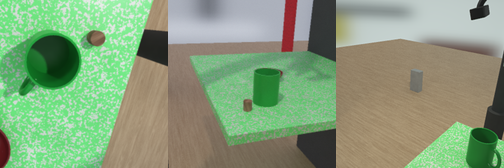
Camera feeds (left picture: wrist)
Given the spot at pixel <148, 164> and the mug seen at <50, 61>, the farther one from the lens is the spot at pixel <148, 164>.
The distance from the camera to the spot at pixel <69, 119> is 455 mm.
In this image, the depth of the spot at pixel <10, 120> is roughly 431 mm.
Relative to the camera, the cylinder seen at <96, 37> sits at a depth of 394 mm.
